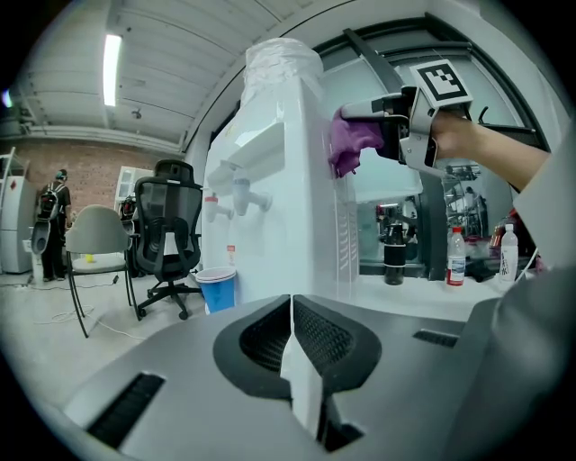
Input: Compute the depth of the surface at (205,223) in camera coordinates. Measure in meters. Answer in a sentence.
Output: In camera coordinates, the surface at (205,223) has a depth of 0.29 meters.
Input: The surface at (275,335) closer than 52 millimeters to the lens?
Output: No.
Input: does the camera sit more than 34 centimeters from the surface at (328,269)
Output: No.
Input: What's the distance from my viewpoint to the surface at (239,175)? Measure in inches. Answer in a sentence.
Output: Measured from the camera, the surface at (239,175) is 6 inches away.
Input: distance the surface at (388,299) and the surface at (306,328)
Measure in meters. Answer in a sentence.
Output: The real-world distance between the surface at (388,299) and the surface at (306,328) is approximately 0.47 meters.
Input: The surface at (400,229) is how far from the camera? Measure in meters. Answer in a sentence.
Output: In camera coordinates, the surface at (400,229) has a depth of 0.46 meters.
